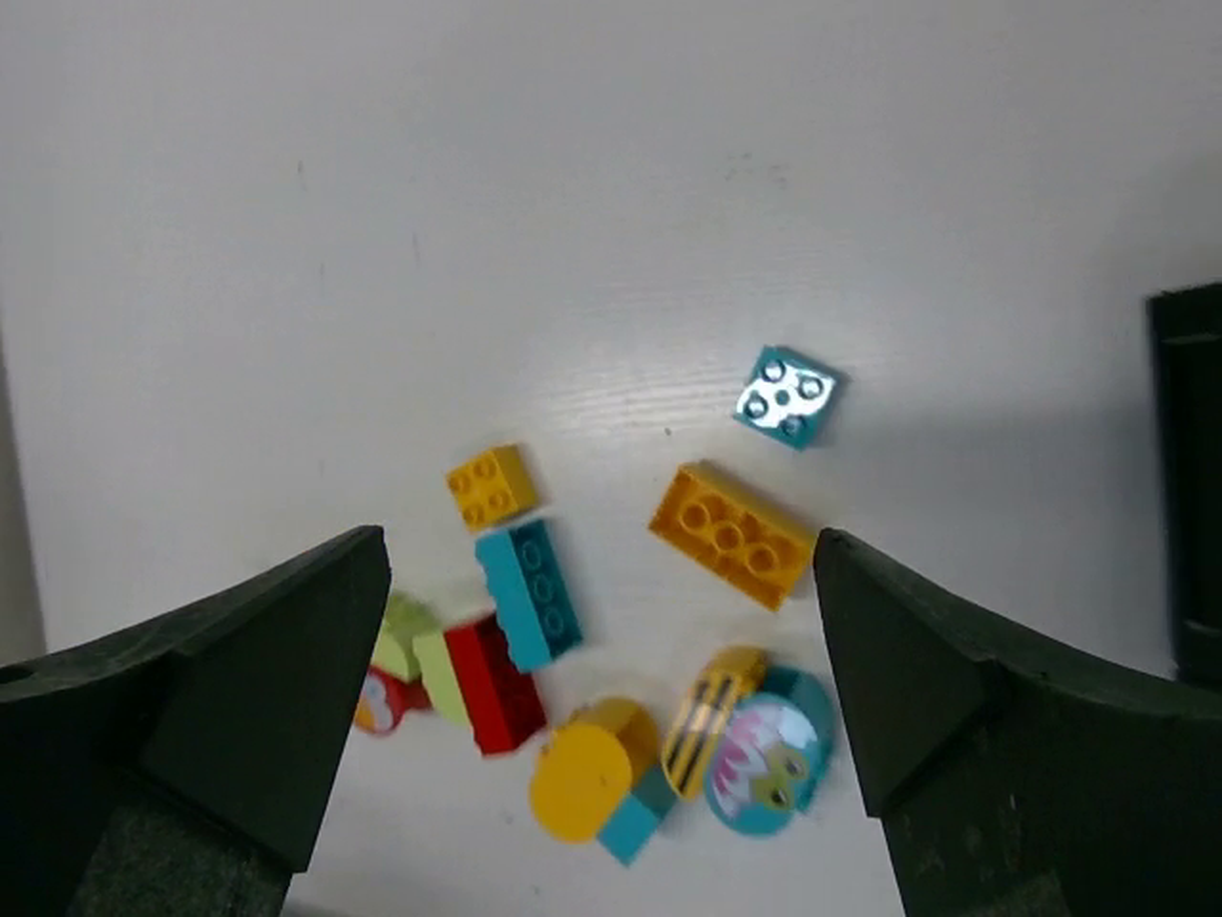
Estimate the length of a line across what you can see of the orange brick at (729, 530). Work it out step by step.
Real span ≈ 6.4 cm
Opposite edges: (666, 491), (802, 575)
Span in the image = √((802 − 666)² + (575 − 491)²) = 160 px
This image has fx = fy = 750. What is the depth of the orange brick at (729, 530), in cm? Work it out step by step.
Depth = focal length × real span ÷ span in the image = 750 × 6.4 ÷ 160 = 30.0 cm
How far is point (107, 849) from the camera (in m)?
0.07
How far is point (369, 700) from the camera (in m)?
0.38
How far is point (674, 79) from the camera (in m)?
0.32
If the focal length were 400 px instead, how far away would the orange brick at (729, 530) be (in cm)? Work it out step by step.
Depth = focal length × real span ÷ span in the image = 400 × 6.4 ÷ 160 = 16.0 cm
